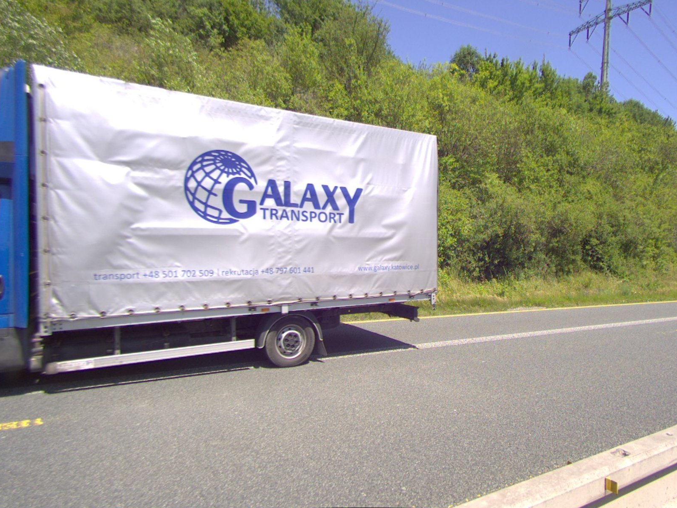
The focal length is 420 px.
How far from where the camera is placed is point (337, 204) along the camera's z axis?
5.67m

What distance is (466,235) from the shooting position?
6.65m

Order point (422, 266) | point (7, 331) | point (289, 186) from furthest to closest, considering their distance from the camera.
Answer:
point (422, 266) > point (289, 186) > point (7, 331)

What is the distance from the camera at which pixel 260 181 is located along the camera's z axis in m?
5.18

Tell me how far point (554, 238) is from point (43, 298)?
65.6 ft

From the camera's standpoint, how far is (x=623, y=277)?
18748 millimetres

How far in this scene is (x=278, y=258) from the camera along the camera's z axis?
530 centimetres

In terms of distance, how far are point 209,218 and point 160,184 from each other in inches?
23.6

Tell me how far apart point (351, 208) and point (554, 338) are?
4735mm

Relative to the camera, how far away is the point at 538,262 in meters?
18.5

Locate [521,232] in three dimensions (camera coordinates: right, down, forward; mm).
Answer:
(7158, -819, 15857)

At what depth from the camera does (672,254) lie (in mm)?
23856

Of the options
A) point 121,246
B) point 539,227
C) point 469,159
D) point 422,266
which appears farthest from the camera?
point 539,227

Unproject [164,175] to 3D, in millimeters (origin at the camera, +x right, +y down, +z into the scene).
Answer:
(-1906, -825, 4749)

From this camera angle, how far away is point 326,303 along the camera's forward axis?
18.5 ft

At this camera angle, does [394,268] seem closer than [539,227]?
Yes

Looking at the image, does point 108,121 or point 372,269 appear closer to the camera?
point 108,121

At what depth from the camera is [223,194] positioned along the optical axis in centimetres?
495

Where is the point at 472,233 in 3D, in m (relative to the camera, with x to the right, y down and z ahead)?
(2.23, -0.33, 6.75)

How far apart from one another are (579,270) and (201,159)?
19514 mm

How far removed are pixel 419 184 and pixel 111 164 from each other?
4003 mm

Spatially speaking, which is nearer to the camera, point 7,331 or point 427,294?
point 7,331

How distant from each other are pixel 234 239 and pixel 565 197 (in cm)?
2044
